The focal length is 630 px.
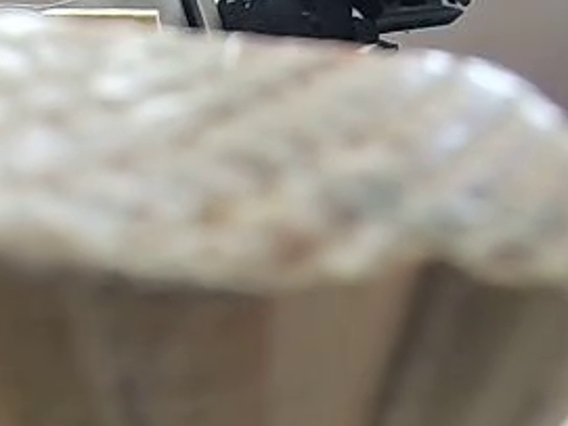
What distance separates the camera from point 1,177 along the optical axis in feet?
0.14

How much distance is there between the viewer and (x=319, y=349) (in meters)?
0.04

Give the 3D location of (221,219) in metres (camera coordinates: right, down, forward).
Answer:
(-0.004, 0.000, 0.043)

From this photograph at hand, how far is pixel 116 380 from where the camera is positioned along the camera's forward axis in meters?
0.04

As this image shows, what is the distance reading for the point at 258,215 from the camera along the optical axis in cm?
4.3

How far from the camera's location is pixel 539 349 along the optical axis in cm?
4.6

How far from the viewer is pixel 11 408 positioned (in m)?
0.04

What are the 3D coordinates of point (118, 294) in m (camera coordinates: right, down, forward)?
(-0.010, 0.005, 0.039)

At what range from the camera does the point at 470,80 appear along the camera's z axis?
0.06 metres

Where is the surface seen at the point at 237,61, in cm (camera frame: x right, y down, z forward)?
(-0.4, -1.2, 5.5)

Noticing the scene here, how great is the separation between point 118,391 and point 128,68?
2.5cm

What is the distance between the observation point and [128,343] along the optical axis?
4.0 centimetres

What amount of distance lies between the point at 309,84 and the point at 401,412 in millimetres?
27

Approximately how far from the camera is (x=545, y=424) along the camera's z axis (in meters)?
0.05

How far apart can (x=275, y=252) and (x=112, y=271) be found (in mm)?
10

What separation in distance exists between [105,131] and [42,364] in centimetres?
1.7

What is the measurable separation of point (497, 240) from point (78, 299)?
0.03 m
